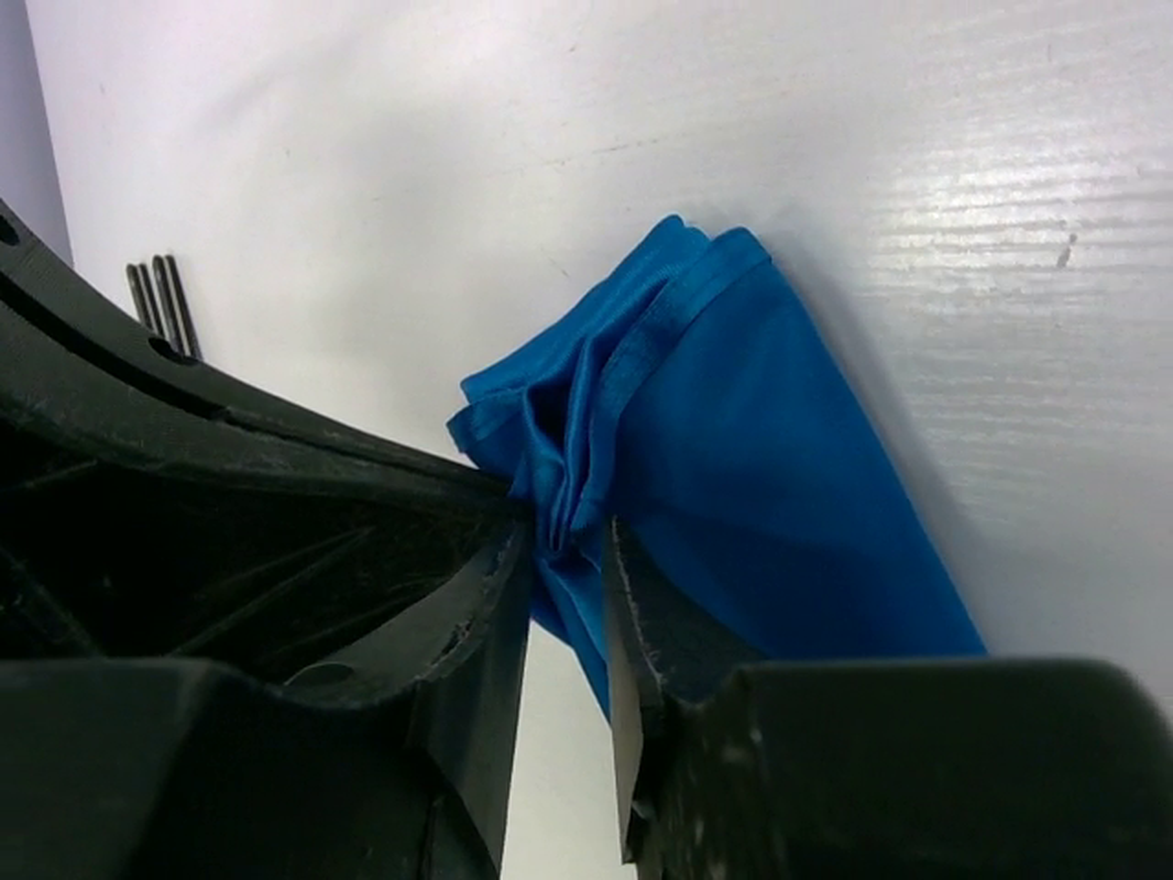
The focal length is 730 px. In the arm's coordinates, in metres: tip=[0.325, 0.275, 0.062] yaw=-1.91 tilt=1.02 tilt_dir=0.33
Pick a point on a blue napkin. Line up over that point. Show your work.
Blue napkin: pixel (686, 407)
Going straight down, the gripper lands at: (567, 538)
Offset right in the image ≈ 0.018 m
Offset up in the image ≈ 0.027 m
Image right, in the arm's axes = (cos(yaw), sin(yaw)) = (cos(-1.91), sin(-1.91)) = (-0.333, -0.943)
Image up, in the arm's axes = (-sin(yaw), cos(yaw)) = (0.943, -0.333)
Move = offset right * image right + offset up * image up = 0.018 * (-0.333, -0.943) + 0.027 * (0.943, -0.333) = (0.019, -0.026) m
Goal = tip + move = (0.325, 0.275) + (0.019, -0.026) = (0.344, 0.249) m
Length of the move = sqrt(0.019^2 + (-0.026)^2) = 0.032 m
Lined up before the move (within 0.02 m)? 0.032 >= 0.02, so no
